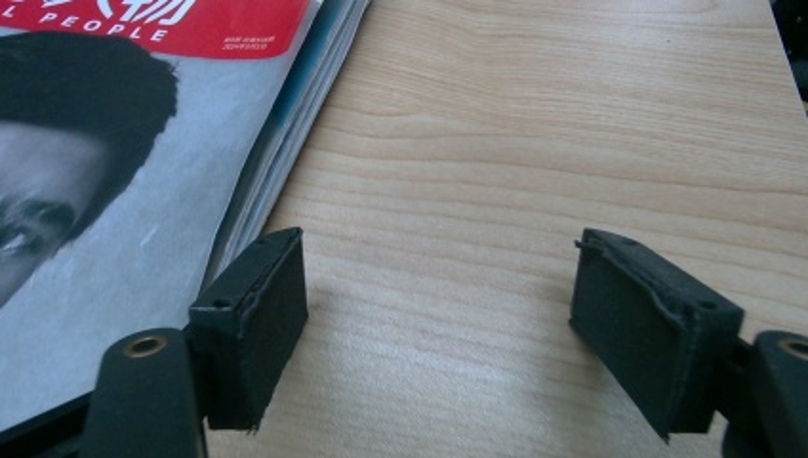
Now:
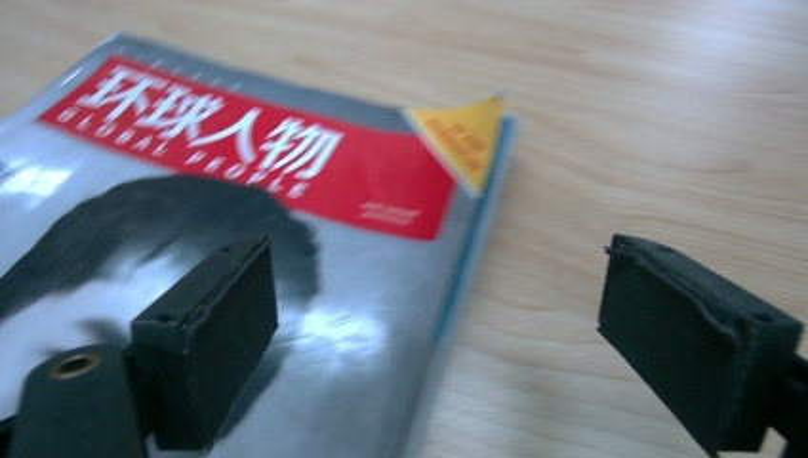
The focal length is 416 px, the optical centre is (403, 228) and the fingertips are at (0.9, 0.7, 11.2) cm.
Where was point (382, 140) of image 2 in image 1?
out of view
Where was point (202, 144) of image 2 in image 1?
[58, 3]
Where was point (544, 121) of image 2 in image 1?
out of view
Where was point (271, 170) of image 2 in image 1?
[133, 21]
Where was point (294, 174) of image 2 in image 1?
[156, 22]
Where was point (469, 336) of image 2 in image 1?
[326, 141]
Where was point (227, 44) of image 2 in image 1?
out of view
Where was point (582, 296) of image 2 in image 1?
[441, 102]
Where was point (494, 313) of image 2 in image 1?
[351, 122]
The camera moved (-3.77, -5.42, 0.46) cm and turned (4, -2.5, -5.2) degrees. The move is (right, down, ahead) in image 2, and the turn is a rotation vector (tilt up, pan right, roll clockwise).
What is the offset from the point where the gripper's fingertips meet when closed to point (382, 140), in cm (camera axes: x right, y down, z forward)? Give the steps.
In image 1: out of view, so can't triangulate
Depth ≈ 17.4 cm
Right of the camera = (x - centre x) · depth / focal length = (382 - 403) · 17.4 / 416 = -0.9 cm
Down from the camera = (y - centre y) · depth / focal length = (140 - 228) · 17.4 / 416 = -3.7 cm
From the fingertips = (right, down, depth) - fingertips = (-0.9, -3.7, 17.4) - (0.9, 0.7, 11.2) = (-1.8, -4.4, 6.2) cm
Would closing now pinch that exact spot? no
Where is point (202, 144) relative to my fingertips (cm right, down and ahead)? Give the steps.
In image 1: (58, 3)
Lens distortion: small
Without the rotation = (58, 3) rotated by (-4, 2.5, 5.2) degrees = (118, 19)
Parallax in y = 19 - 144 = -125 px
Pixels from centre = 19 - 228 = -209 px
Depth = (focal length · move down - pixels from centre · move ahead) / parallax = (416 · (-5.42) - (-209) · 0.46) / (-125) = (-2254.72 - (-96.14)) / (-125) = -2158.58 / (-125) = 17.3 cm
Right of the camera = (x - centre x) · depth / focal length = (202 - 403) · 17.3 / 416 = -8.4 cm
Down from the camera = (y - centre y) · depth / focal length = (144 - 228) · 17.3 / 416 = -3.5 cm
From the fingertips = (right, down, depth) - fingertips = (-8.4, -3.5, 17.3) - (0.9, 0.7, 11.2) = (-9.3, -4.2, 6.1) cm
Would closing now pinch that exact spot? no
